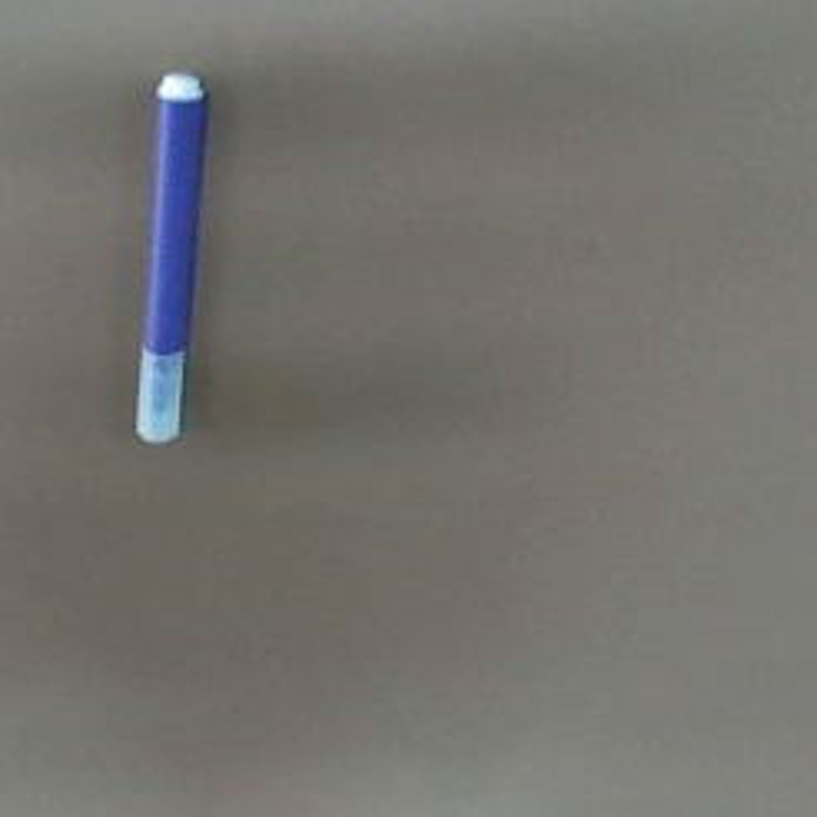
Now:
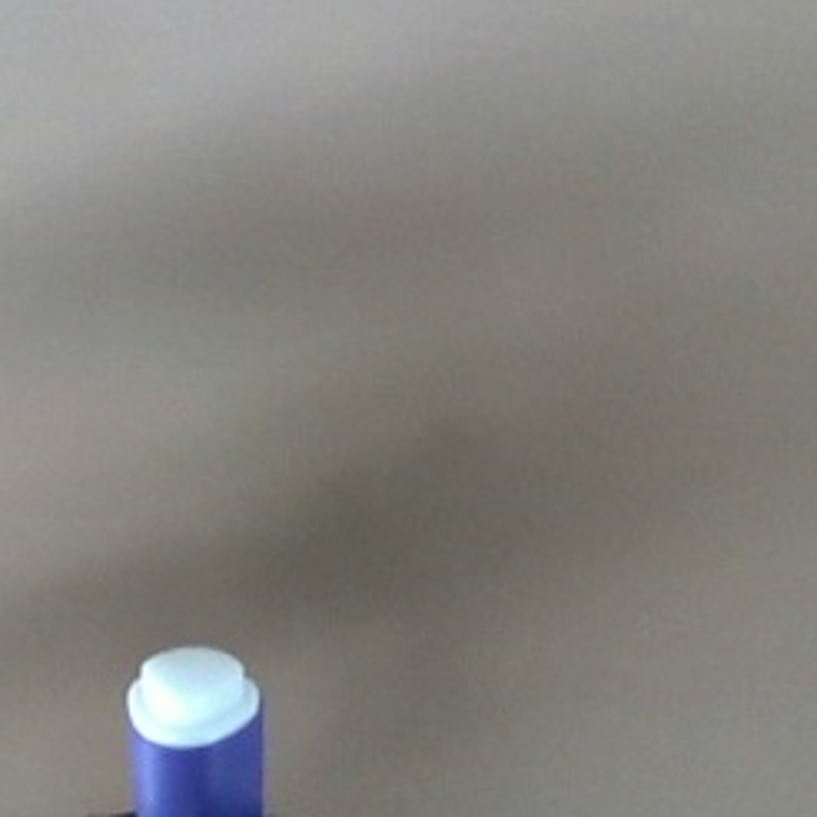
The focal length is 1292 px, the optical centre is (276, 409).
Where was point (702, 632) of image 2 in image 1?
[720, 204]
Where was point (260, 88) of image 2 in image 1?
out of view
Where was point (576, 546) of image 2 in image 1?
[663, 122]
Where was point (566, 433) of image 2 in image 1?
[682, 42]
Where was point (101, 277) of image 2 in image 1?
out of view
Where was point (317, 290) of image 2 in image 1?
out of view
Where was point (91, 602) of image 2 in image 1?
[346, 73]
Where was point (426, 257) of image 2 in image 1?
out of view
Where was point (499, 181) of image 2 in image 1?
out of view
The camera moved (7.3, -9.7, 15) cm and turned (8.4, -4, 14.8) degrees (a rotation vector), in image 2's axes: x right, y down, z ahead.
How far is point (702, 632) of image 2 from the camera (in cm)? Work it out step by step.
In image 1: (720, 204)
Lens distortion: small
With the camera's turn undone = (720, 204) rotated by (-8.4, 4, -14.8) degrees = (769, 272)
Parallax in y = 272 - 632 = -360 px
Pixels from centre = 272 - 409 = -137 px
Depth = (focal length × move down - pixels from centre × move ahead) / parallax = (1292 × (-9.7) - (-137) × 15) / (-360) = (-12532.4 - (-2055)) / (-360) = -10477.4 / (-360) = 29.1 cm
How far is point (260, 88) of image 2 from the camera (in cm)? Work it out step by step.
In image 1: out of view, so can't triangulate
Depth ≈ 25.2 cm
